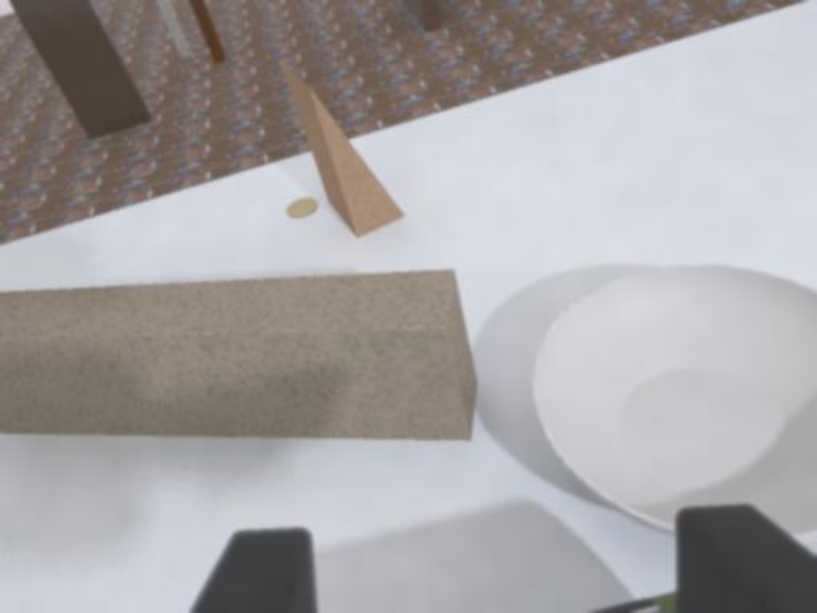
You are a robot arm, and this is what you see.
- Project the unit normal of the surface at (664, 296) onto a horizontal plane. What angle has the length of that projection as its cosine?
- 37 degrees
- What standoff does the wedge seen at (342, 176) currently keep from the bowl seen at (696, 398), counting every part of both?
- 0.14 metres
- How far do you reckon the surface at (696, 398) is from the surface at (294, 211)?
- 0.26 metres
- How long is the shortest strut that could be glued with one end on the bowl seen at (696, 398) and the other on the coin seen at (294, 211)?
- 0.20 metres
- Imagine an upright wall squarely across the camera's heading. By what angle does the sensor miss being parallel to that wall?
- 42 degrees
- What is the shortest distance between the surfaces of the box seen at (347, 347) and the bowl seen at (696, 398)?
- 0.03 metres
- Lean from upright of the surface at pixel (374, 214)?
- 0 degrees
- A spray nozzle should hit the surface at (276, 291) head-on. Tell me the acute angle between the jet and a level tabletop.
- 90 degrees
